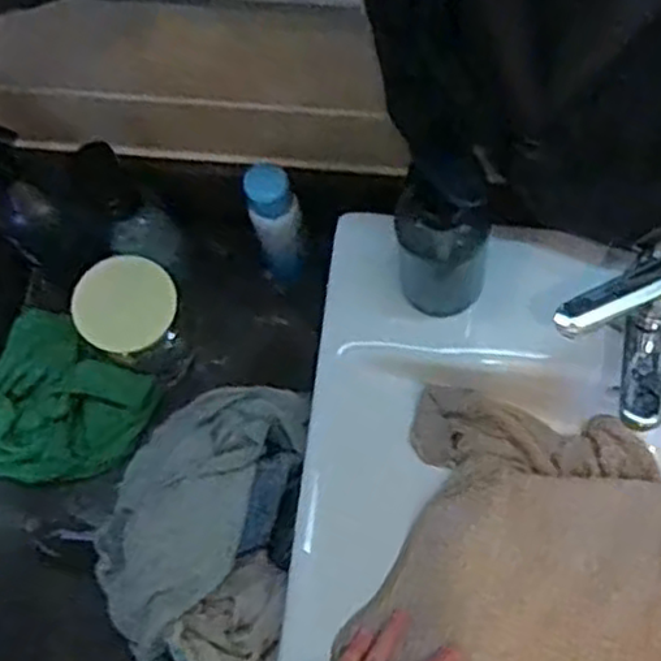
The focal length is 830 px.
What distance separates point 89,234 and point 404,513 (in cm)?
36.3

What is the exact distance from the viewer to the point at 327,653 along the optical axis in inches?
22.24

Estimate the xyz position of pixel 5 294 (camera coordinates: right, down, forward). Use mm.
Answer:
(-297, -30, 817)

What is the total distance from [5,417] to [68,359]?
0.236 ft

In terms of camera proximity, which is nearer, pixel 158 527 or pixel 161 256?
pixel 158 527

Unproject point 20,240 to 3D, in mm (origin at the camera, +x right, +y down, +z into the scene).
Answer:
(-263, -74, 764)

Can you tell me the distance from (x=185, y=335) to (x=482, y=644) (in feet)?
1.282

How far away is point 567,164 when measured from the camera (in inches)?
20.91

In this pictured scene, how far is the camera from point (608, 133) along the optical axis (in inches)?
19.99

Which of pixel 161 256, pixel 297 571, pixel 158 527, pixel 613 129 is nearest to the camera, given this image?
pixel 613 129

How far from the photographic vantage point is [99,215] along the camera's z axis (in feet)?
2.441

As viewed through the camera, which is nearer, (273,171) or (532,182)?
(532,182)

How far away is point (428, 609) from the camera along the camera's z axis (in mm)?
600

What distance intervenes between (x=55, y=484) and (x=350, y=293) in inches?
13.02

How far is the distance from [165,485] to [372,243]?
25.4 cm

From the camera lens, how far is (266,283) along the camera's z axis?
811 millimetres

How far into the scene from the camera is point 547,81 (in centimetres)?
47.5

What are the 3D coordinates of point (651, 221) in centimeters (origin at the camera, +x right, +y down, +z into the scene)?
(22.0, -7.4, 56.1)

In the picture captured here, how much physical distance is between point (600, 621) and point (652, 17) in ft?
1.382

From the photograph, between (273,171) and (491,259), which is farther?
(273,171)

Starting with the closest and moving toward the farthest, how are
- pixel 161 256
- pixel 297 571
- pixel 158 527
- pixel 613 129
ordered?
pixel 613 129, pixel 297 571, pixel 158 527, pixel 161 256

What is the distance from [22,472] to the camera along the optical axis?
75.9 centimetres

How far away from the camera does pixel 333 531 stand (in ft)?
1.995
